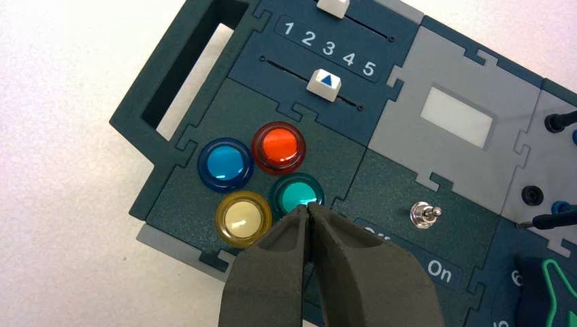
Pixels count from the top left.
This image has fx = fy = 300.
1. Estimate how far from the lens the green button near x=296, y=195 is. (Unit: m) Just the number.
0.167
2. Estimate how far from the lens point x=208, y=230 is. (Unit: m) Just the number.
0.167
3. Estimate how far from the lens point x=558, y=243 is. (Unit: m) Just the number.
0.190
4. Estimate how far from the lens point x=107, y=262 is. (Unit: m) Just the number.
0.237
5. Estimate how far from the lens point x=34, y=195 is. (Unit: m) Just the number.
0.238
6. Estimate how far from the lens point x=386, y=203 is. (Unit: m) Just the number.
0.182
